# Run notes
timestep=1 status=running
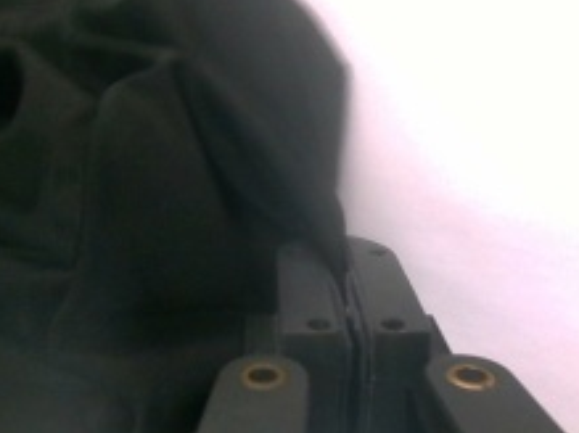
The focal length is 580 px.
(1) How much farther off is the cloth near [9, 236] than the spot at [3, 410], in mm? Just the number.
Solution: 34
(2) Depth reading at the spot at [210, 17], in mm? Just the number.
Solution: 174
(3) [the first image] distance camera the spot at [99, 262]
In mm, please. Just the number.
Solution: 131
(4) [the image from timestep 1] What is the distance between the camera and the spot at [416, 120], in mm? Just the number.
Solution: 193
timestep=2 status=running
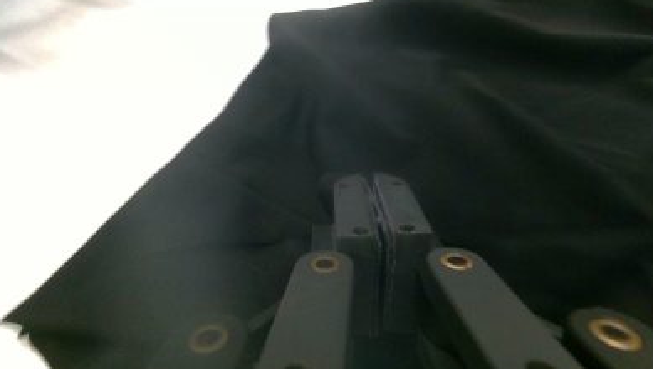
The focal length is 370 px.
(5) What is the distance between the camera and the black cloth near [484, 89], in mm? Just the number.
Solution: 184
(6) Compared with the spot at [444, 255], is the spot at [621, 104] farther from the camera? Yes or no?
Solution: Yes
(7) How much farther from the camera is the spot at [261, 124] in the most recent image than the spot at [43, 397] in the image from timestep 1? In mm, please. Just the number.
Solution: 72
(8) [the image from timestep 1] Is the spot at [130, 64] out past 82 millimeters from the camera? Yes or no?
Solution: Yes
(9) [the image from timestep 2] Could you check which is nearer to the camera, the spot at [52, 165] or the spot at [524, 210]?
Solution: spot at [524, 210]
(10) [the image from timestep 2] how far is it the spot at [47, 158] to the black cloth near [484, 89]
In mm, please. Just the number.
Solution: 240
